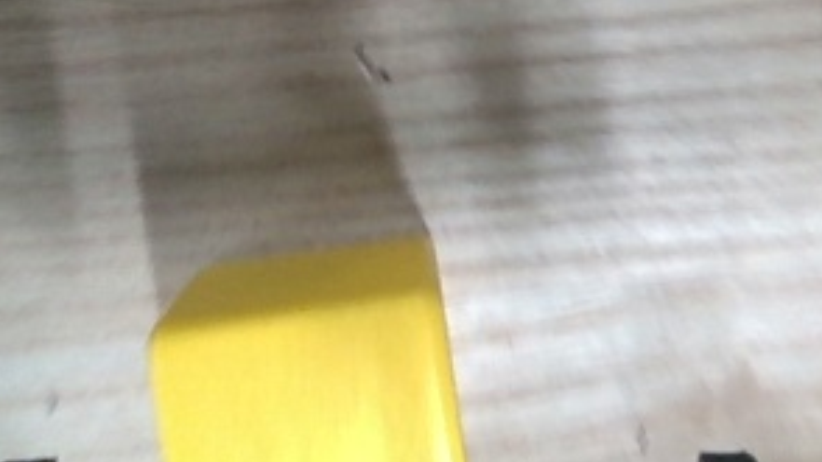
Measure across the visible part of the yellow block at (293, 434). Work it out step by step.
Physical size ≈ 4.9 cm
Edge pixels: (164, 453), (457, 411)
Apparent size = √((457 - 164)² + (453 - 411)²) = 296 px
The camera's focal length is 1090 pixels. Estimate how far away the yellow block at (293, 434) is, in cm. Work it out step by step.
Distance = focal length · physical size / apparent size = 1090 · 4.9 / 296 = 18.0 cm
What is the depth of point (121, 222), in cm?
22.8
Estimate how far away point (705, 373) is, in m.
0.24
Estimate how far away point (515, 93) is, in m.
0.23
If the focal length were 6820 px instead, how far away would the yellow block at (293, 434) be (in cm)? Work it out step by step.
Distance = focal length · physical size / apparent size = 6820 · 4.9 / 296 = 112.9 cm
